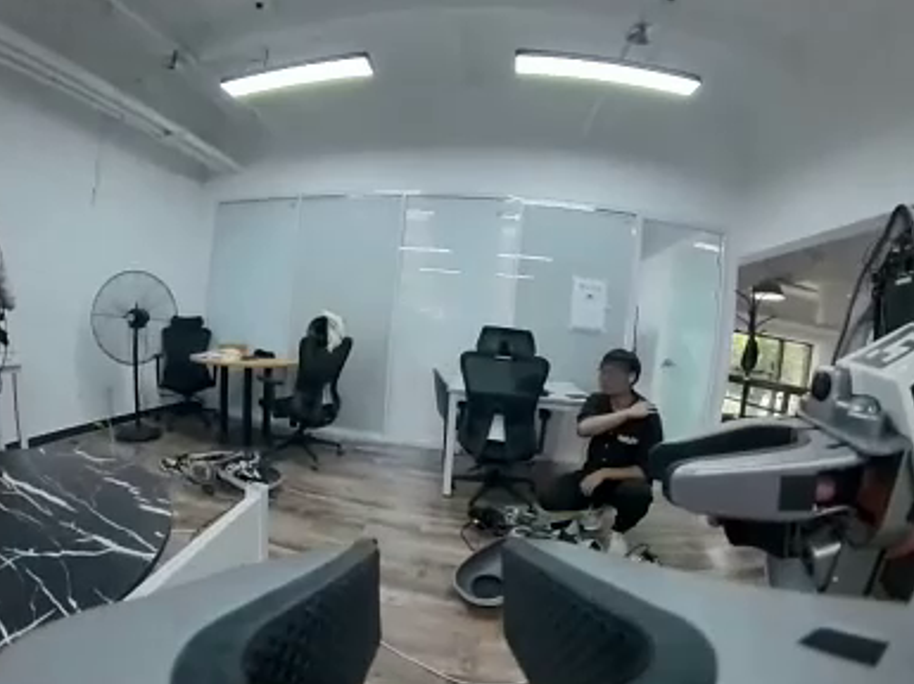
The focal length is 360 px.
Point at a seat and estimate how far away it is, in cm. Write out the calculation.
Location: (504, 388)
Opposite edges: (458, 430), (537, 433)
Size in pixels = sqrt((537 - 458)**2 + (433 - 430)**2) = 79 px
True size ~ 47.2 cm
Depth = focal length * true size / size in pixels = 360 * 47.2 / 79 = 215.1 cm
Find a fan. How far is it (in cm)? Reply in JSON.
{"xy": [131, 312], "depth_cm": 236.0}
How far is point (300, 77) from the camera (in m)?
1.954
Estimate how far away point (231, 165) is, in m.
3.022
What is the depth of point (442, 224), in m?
3.061
